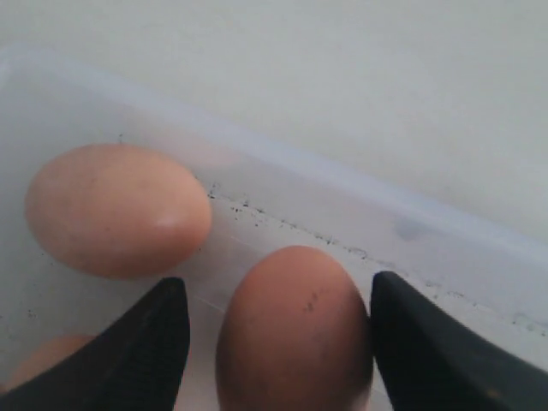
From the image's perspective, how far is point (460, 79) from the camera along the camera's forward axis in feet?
0.58

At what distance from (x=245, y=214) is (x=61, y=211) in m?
0.07

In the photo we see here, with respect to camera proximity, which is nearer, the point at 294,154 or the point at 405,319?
the point at 405,319

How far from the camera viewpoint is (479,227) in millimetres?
157

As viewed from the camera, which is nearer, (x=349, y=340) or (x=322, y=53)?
(x=349, y=340)

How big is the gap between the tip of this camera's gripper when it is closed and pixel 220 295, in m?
0.04

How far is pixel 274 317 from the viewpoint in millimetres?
100

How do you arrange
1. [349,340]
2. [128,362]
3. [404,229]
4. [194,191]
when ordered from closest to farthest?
[128,362] → [349,340] → [194,191] → [404,229]

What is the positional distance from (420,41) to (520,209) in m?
0.08

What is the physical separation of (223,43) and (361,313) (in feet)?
0.44

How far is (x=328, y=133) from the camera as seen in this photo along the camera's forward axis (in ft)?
0.57

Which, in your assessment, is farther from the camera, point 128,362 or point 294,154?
point 294,154

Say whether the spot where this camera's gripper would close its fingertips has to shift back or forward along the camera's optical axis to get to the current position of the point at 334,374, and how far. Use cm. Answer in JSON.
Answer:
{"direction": "back", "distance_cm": 2.3}

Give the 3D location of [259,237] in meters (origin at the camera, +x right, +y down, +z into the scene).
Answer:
(-0.005, 0.019, 0.161)

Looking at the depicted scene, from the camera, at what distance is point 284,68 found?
0.18 metres

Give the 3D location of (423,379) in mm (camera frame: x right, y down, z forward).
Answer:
(30, 38, 84)

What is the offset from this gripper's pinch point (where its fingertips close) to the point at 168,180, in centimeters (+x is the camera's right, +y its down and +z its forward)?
(-3.3, -3.6, 0.8)

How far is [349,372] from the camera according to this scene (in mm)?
100

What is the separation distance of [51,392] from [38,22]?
192mm

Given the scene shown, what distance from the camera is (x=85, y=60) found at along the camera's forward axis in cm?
19.3

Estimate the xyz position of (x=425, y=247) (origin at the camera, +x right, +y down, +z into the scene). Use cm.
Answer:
(5.6, 2.2, 15.5)

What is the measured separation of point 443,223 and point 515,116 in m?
0.05

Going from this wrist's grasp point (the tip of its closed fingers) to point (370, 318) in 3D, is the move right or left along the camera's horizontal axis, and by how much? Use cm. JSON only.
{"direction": "right", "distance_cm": 2.6}

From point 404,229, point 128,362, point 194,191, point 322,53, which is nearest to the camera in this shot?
point 128,362

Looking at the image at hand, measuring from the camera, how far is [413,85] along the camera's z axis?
0.582ft

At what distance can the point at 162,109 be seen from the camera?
18.1 centimetres
